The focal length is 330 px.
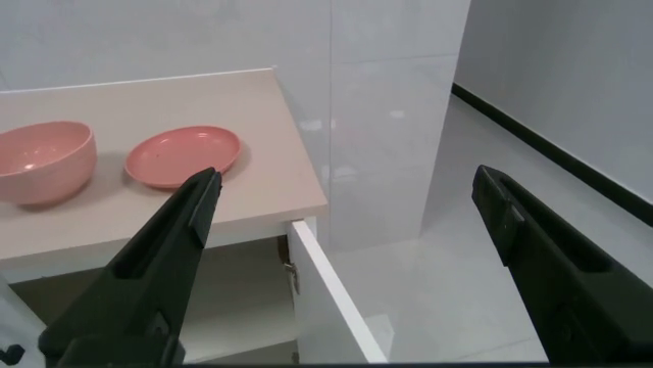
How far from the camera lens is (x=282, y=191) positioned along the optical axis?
449 millimetres

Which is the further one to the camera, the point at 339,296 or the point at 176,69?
the point at 176,69

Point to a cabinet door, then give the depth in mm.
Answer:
(332, 296), 355 mm

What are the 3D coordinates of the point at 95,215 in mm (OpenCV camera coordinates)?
(-286, 38, 421)

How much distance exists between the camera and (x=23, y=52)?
78.2 cm

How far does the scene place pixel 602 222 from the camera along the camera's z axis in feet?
4.45

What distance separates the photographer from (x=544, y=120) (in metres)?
1.67

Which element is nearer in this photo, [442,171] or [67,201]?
[67,201]

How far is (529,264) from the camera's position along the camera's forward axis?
0.09 metres

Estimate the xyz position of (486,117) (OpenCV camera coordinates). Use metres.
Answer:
(0.912, -0.375, 1.837)

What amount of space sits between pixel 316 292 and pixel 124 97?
574mm

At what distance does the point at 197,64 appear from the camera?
0.88 m

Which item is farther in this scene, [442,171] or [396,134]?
[442,171]

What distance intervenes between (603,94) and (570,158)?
0.32 metres

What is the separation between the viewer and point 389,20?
2.987 feet

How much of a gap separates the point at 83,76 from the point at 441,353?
1.26 metres

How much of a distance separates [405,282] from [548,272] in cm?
116.1

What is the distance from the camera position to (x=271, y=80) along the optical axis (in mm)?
743
